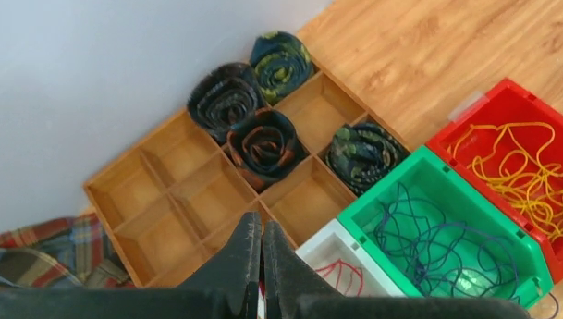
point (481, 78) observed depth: 53.3 centimetres
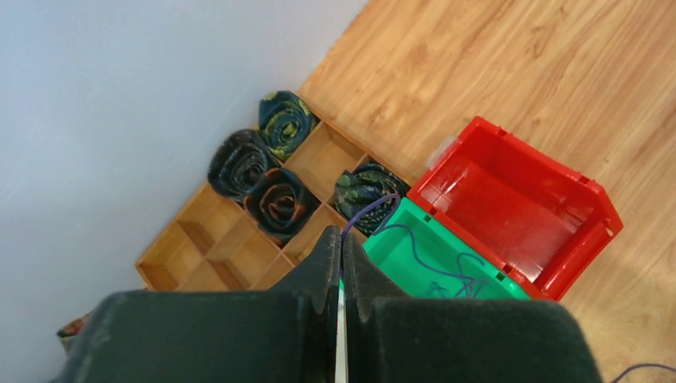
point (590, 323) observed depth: 35.5 centimetres
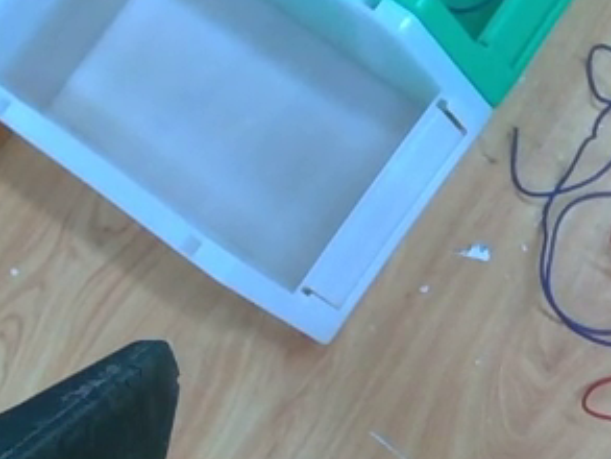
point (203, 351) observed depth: 40.7 centimetres
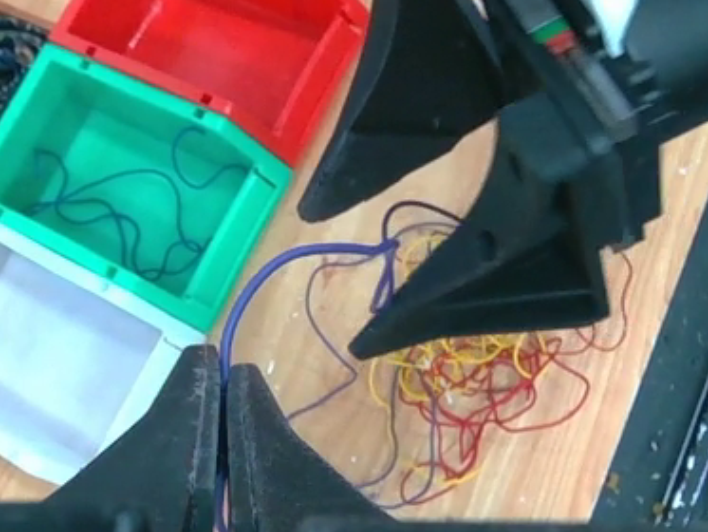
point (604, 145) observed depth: 18.5 centimetres
